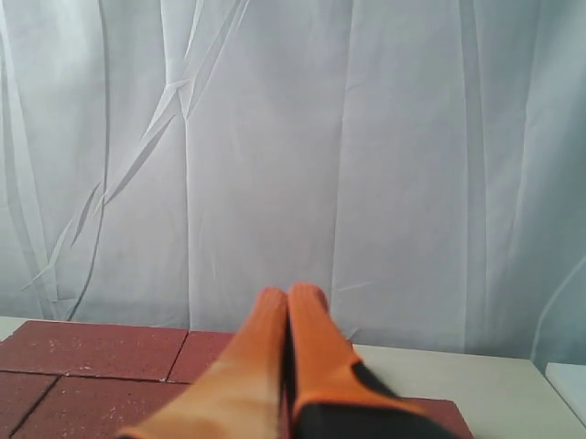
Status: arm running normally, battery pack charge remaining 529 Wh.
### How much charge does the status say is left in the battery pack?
529 Wh

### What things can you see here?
Reddish-brown blocks, a pale tabletop, a grey-white sheet and orange gripper fingers.

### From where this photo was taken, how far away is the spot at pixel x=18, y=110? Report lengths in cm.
74.3

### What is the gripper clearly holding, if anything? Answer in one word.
Nothing

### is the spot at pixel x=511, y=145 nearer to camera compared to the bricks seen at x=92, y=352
Nope.

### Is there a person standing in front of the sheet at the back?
No, nobody is standing there.

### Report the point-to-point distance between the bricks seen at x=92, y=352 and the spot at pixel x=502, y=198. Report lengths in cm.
64.8

